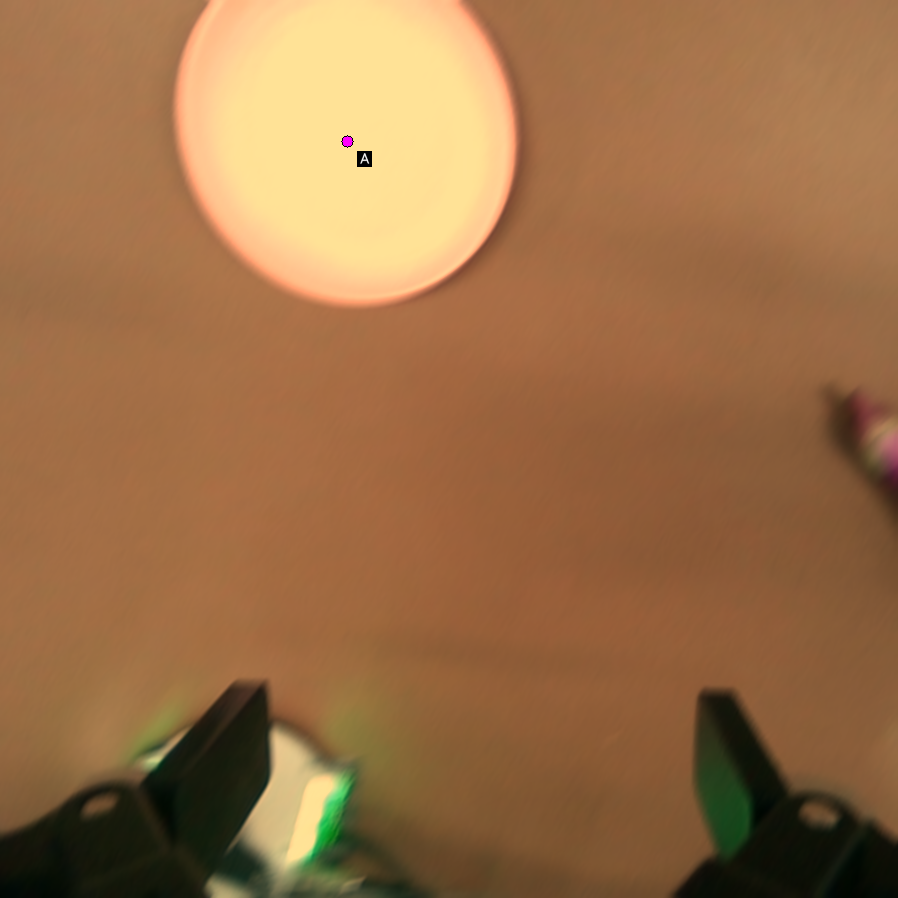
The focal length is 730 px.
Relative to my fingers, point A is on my left.
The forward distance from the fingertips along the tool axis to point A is thirty-one centimetres.
